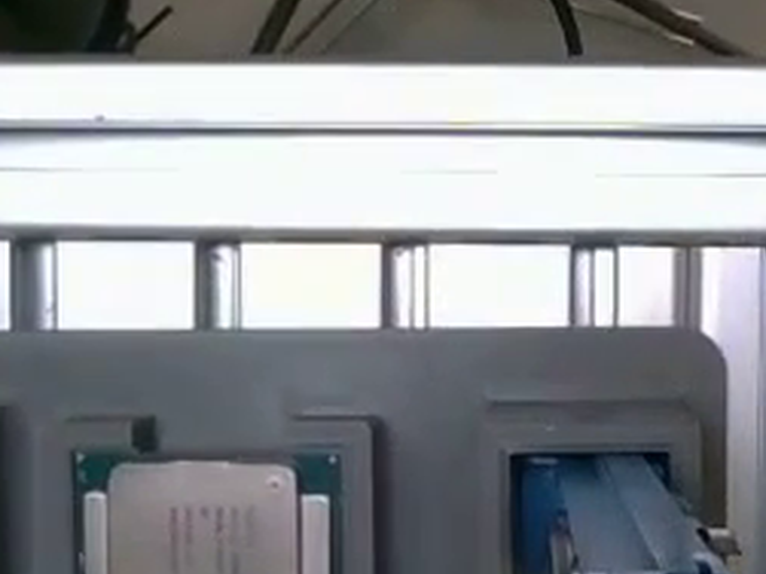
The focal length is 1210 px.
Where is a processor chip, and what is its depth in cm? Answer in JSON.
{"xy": [202, 535], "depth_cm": 23.3}
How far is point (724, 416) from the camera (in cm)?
24.8
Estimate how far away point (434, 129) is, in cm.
25.2
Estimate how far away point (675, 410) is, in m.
0.243
